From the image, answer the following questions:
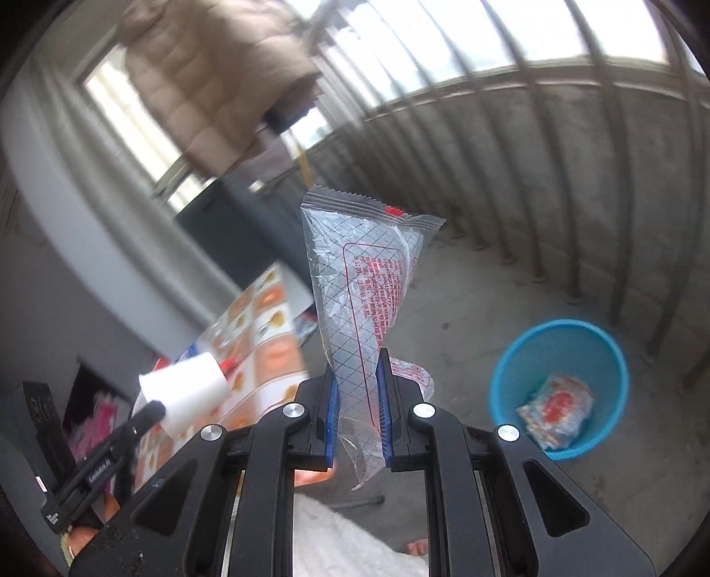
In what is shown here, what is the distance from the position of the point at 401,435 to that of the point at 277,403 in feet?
0.864

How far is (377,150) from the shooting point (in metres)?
1.203

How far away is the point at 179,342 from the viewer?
1.022m

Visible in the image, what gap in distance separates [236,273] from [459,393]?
0.926 meters

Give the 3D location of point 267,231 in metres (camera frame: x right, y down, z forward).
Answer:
(-0.378, -0.244, 1.024)

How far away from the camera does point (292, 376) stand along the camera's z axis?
12.89 inches

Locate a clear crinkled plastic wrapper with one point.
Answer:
(362,284)

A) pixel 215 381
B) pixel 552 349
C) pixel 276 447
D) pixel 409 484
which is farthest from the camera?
pixel 409 484

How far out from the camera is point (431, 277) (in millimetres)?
1005

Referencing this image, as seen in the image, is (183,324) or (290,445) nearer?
(290,445)

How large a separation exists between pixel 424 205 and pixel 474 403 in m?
0.971

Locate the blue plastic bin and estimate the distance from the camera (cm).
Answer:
(506, 377), 38.4 cm

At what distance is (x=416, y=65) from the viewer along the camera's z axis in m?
0.531

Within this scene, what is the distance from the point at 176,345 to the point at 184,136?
2.911 ft

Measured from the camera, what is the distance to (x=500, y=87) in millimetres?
423

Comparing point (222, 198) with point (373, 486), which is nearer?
point (373, 486)

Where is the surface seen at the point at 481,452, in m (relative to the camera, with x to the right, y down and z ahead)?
(0.034, 0.046, 0.064)

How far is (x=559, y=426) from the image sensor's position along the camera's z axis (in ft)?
1.160

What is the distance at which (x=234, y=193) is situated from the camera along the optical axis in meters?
0.918
